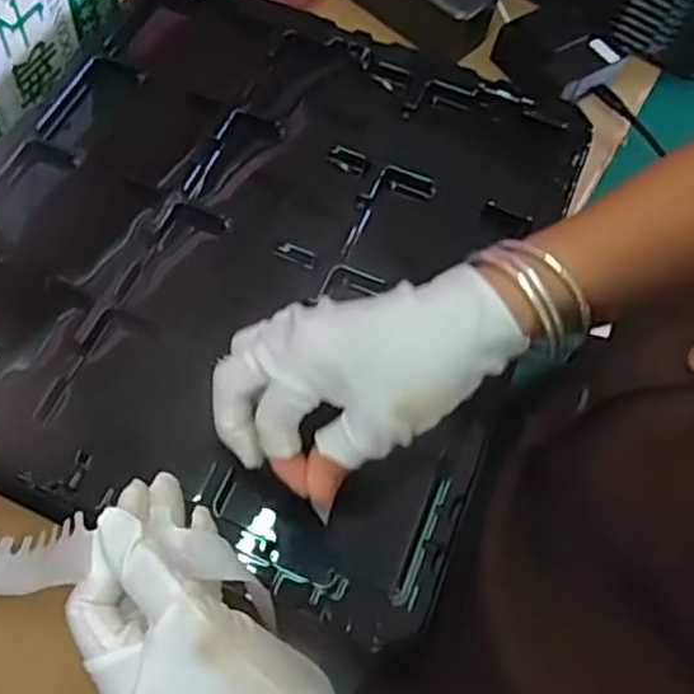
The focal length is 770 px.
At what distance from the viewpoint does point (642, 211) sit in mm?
386

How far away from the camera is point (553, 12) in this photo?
2.046 ft

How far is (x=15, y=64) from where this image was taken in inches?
19.46

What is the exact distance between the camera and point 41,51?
20.17 inches

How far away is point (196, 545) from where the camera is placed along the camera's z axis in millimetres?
338

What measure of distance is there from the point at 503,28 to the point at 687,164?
0.934 ft

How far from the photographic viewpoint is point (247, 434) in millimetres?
364

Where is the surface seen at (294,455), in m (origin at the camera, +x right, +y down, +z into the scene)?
(-0.027, 0.050, 0.356)

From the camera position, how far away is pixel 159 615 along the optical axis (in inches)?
11.92

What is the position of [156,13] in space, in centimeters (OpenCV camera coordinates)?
(-14.0, -24.1, 53.3)

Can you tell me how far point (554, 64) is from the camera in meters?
0.604

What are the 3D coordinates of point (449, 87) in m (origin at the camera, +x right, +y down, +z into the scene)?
(0.065, -0.176, 0.521)

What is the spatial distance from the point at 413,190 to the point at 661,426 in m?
0.240

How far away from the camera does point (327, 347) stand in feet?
1.078
